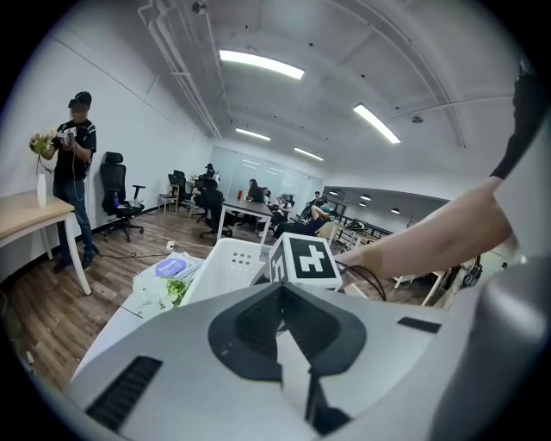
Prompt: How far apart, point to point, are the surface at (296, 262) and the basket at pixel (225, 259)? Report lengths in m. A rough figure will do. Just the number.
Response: 0.19

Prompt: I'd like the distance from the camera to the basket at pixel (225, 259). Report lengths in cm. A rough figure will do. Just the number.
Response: 26

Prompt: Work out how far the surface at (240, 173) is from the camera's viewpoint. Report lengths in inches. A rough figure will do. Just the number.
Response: 204

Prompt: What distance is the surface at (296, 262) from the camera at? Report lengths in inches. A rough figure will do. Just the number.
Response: 5

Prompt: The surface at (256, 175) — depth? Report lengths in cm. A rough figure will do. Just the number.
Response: 530

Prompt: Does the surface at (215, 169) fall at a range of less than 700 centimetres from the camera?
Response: yes

